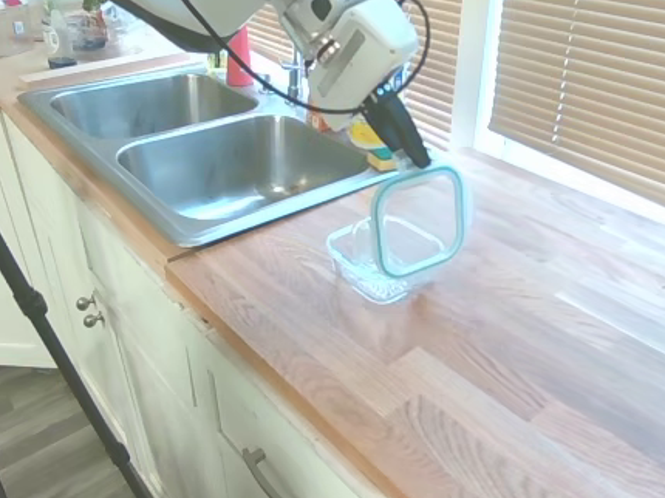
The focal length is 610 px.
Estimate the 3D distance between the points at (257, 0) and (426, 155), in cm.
24.1
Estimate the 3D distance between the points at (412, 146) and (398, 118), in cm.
3.4
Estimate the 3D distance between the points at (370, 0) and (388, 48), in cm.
5.3
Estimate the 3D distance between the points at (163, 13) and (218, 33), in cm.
6.1
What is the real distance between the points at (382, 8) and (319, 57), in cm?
10.8
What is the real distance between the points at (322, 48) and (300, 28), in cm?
3.2
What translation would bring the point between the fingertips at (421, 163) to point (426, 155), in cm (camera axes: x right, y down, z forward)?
0.5, -0.8, -0.6
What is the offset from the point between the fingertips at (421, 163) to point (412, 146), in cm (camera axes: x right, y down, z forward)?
-1.2, -1.8, -1.3
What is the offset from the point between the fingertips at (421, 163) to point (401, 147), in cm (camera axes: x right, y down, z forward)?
-2.3, -1.7, -0.2
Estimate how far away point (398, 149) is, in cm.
69.2
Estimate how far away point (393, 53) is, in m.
0.60
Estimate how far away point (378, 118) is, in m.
0.69
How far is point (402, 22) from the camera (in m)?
0.61
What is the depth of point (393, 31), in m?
0.60
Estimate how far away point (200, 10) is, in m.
0.60
